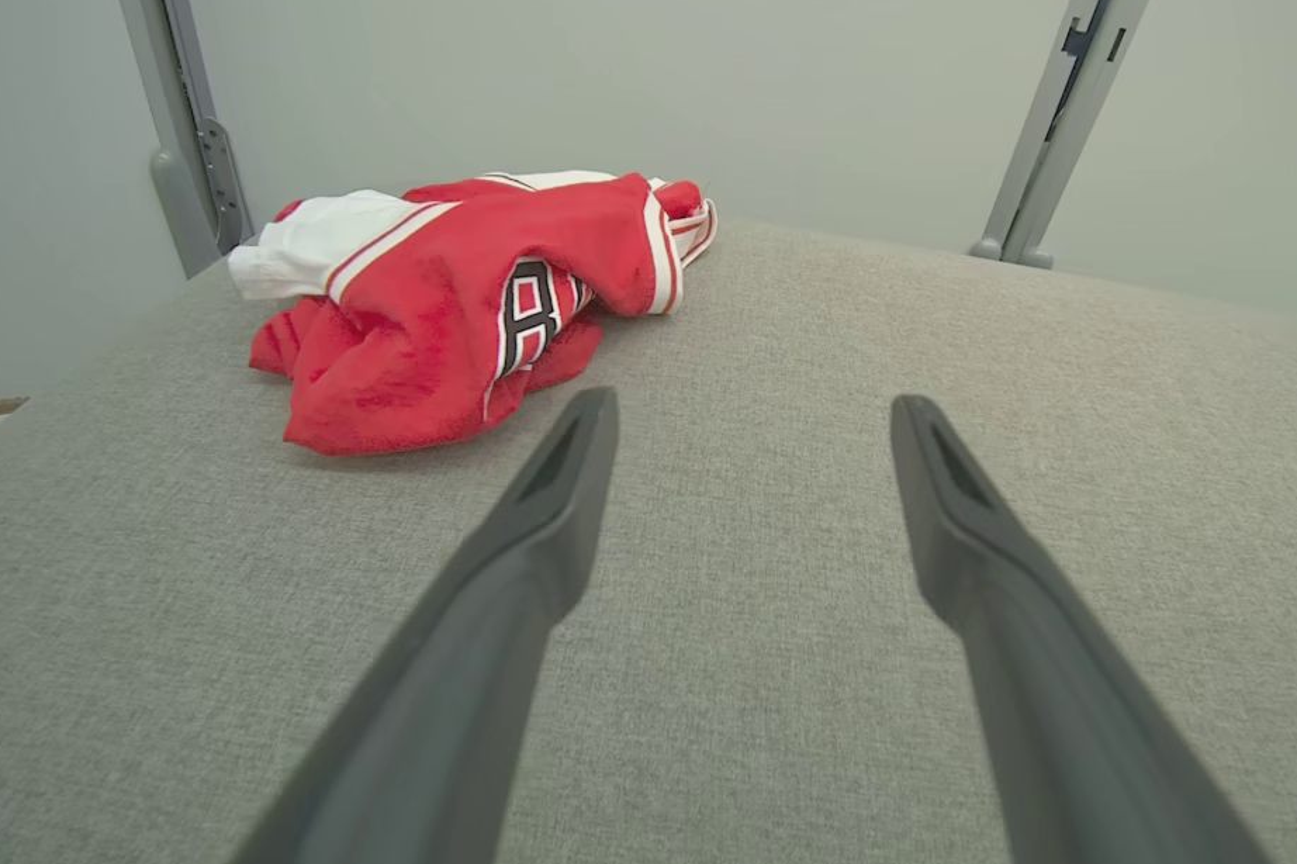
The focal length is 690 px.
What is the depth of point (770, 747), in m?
0.20
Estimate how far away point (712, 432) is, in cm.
28.9
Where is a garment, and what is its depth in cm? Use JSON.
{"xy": [448, 276], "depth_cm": 26.0}
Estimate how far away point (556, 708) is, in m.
0.20
